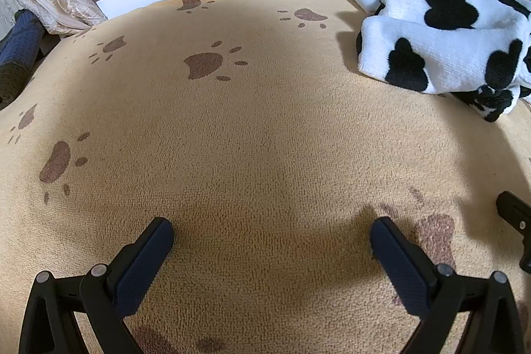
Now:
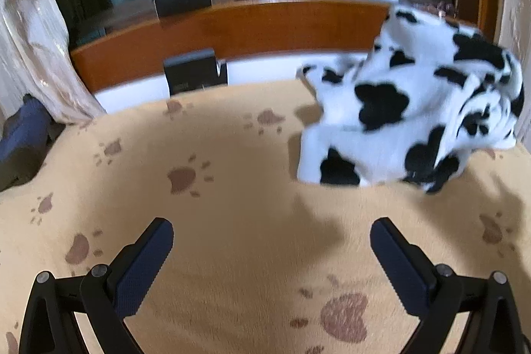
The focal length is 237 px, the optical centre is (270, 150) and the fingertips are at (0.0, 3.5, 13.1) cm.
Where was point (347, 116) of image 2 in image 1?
[412, 14]
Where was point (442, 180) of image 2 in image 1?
[500, 109]
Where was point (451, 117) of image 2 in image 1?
[525, 39]
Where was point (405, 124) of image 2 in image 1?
[482, 31]
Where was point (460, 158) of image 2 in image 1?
[513, 94]
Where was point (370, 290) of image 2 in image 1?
[454, 212]
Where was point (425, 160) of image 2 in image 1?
[505, 72]
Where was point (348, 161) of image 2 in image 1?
[421, 55]
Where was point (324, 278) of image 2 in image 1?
[407, 192]
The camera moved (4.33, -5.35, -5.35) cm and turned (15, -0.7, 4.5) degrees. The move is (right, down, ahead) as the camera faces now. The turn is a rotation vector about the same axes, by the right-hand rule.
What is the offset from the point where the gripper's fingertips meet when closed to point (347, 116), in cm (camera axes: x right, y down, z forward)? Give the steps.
In image 1: (412, 14)
Lens distortion: too large to triangulate
Depth by eye ≈ 24.5 cm
Right of the camera ≈ 8.3 cm
Down from the camera ≈ -3.7 cm
Offset = (right, down, depth) − fingertips = (8.3, -3.7, 24.5) − (0.0, 3.5, 13.1) = (8.3, -7.2, 11.4) cm
Would closing now pinch that exact spot? no
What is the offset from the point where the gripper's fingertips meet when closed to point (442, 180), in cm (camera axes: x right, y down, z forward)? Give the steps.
In image 1: (500, 109)
Lens distortion: too large to triangulate
Depth by eye ≈ 21.0 cm
Right of the camera ≈ 19.0 cm
Down from the camera ≈ 3.3 cm
Offset = (right, down, depth) − fingertips = (19.0, 3.3, 21.0) − (0.0, 3.5, 13.1) = (19.0, -0.2, 7.9) cm
Would closing now pinch that exact spot? no
